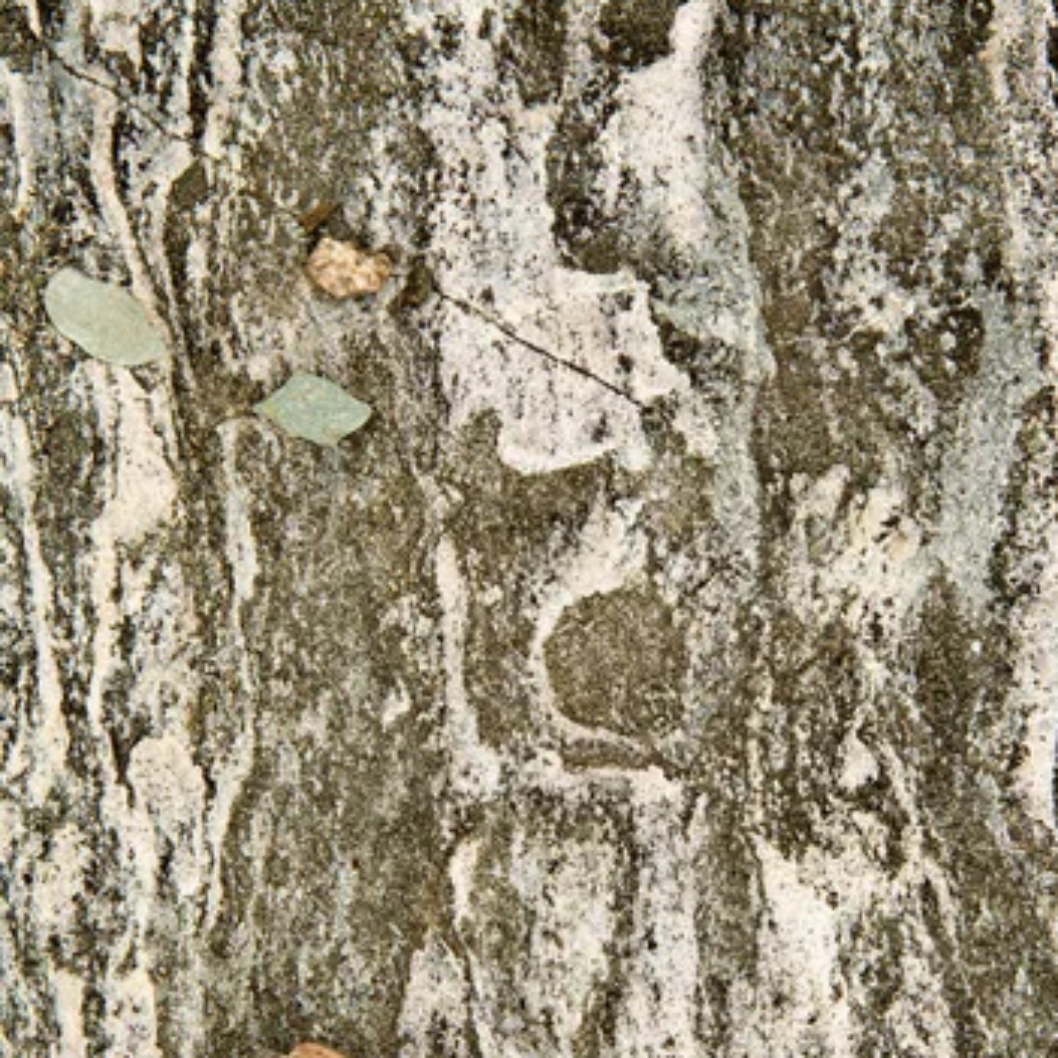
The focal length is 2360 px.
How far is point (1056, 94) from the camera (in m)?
0.409
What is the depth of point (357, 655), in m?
0.424
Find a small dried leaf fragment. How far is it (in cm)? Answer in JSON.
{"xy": [103, 321], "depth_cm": 41.7}
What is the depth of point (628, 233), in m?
0.412
